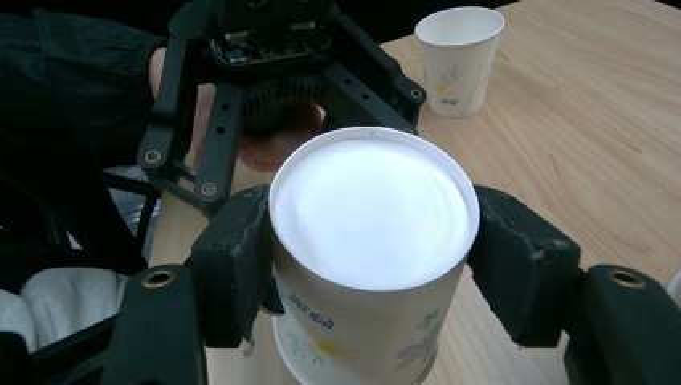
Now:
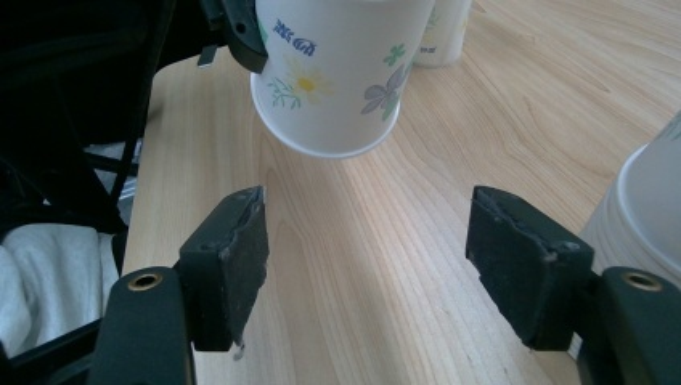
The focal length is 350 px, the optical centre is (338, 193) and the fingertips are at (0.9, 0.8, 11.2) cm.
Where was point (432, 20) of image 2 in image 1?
[454, 74]
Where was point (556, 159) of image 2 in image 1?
[585, 227]
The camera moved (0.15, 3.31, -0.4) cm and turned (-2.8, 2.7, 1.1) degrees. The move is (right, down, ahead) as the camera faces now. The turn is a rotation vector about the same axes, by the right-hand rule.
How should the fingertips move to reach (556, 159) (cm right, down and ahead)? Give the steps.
In image 1: (585, 227)
Lens distortion: small
Corrected for the turn = (585, 227) rotated by (2.8, -2.7, -1.1) degrees = (561, 205)
Parallax in y = 205 - 159 = 46 px
Pixels from centre = 205 - 193 = 12 px
Depth = (focal length * move down - pixels from centre * move ahead) / parallax = (350 * 3.31 - 12 * (-0.4)) / 46 = (1158.5 - (-4.8)) / 46 = 1163.3 / 46 = 25.3 cm
Right of the camera = (x - centre x) * depth / focal length = (556 - 338) * 25.3 / 350 = 15.8 cm
Down from the camera = (y - centre y) * depth / focal length = (159 - 193) * 25.3 / 350 = -2.5 cm
From the fingertips = (right, down, depth) - fingertips = (15.8, -2.5, 25.3) - (0.9, 0.8, 11.2) = (14.9, -3.3, 14.1) cm
Between the fingers? no
